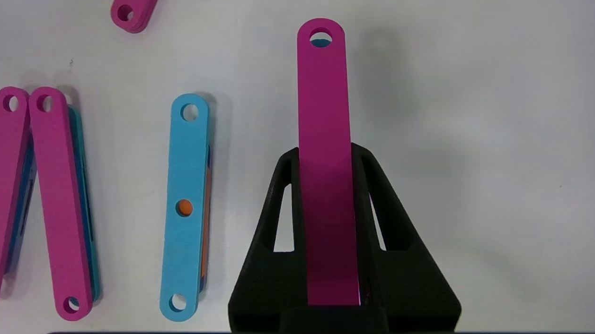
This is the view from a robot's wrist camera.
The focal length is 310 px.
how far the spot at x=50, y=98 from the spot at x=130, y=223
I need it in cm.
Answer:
around 8.4 cm
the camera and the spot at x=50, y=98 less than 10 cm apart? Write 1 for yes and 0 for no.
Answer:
0
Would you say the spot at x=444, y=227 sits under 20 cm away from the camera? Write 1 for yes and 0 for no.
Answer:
1
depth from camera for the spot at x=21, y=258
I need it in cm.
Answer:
around 18.4 cm
